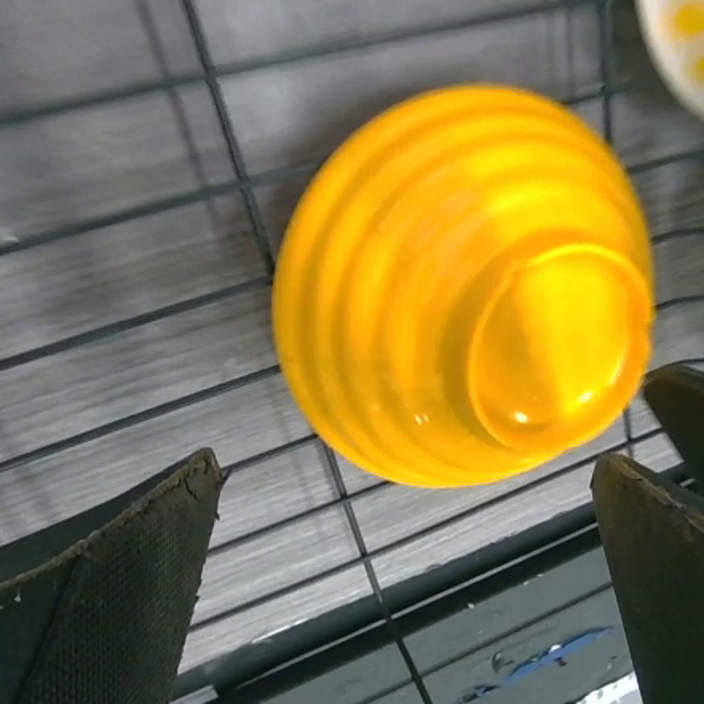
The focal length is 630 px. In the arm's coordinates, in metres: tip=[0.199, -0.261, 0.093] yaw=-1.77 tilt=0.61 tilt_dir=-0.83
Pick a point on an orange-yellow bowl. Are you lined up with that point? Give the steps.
Orange-yellow bowl: at (465, 304)
Spot straight below the gripper: (378, 422)
Gap right in the picture ≈ 0.019 m
Gap up in the picture ≈ 0.034 m
Picture right, in the arm's axes = (cos(yaw), sin(yaw)) = (cos(-1.77), sin(-1.77)) = (-0.198, -0.980)
Picture up, in the arm's axes = (-sin(yaw), cos(yaw)) = (0.980, -0.198)
Move = gap right · picture right + gap up · picture up = 0.019 · (-0.198, -0.980) + 0.034 · (0.980, -0.198) = (0.030, -0.025) m
New position = tip + move = (0.199, -0.261) + (0.030, -0.025) = (0.229, -0.286) m
Length of the move = √(0.030² + (-0.025)²) = 0.039 m
Lined up (within 0.02 m)? 0.039 ≥ 0.02, so no
